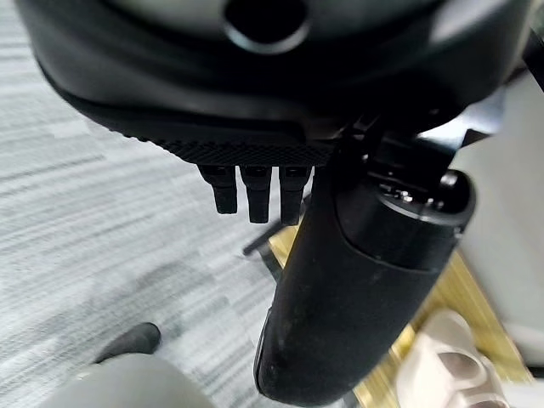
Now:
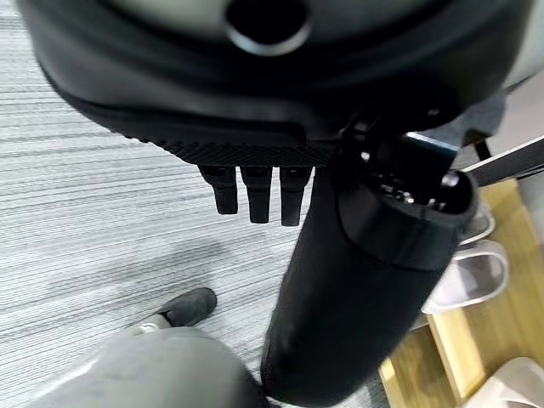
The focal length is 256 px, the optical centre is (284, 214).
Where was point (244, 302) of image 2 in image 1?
[190, 328]
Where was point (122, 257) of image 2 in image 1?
[38, 315]
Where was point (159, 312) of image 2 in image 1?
[93, 364]
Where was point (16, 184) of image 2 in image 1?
out of view
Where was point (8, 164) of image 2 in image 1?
out of view
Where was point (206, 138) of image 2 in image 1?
on the gripper
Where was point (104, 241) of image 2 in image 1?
[14, 303]
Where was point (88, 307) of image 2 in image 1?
[10, 378]
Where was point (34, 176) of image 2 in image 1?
out of view
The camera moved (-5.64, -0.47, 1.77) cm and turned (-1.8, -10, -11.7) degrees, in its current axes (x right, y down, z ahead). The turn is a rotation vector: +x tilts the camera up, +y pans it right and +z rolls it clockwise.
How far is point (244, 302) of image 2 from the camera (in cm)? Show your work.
Same point in image 1: (190, 328)
Lens distortion: small
Without the rotation = (190, 328) rotated by (1.8, 10, 11.7) degrees = (220, 297)
Disparity in x = 220 - 244 = -24 px
Pixels from centre = 220 - 284 = -64 px
Depth = (focal length × move right - pixels from centre × move ahead) / disparity = (256 × (-5.64) - (-64) × 1.77) / (-24) = (-1443.84 - (-113.28)) / (-24) = -1330.56 / (-24) = 55.4 cm
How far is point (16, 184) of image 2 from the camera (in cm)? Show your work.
Same point in image 1: out of view, so can't triangulate
Estimated depth ≈ 45.6 cm
